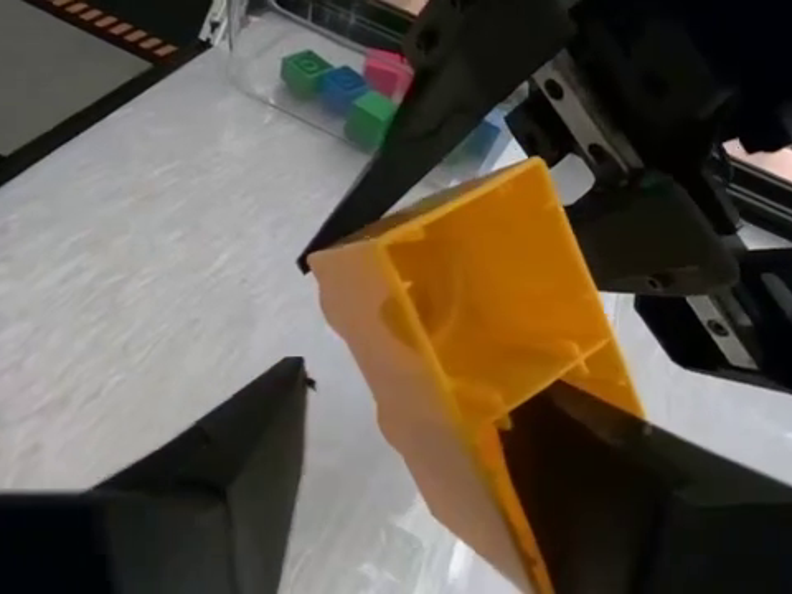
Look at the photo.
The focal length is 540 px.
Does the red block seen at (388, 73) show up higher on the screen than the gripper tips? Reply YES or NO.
YES.
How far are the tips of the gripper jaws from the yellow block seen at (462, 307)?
About 2.2 cm.
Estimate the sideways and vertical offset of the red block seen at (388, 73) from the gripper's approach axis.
2.6 cm right, 7.2 cm up.
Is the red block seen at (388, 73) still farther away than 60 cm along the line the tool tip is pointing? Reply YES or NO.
NO.
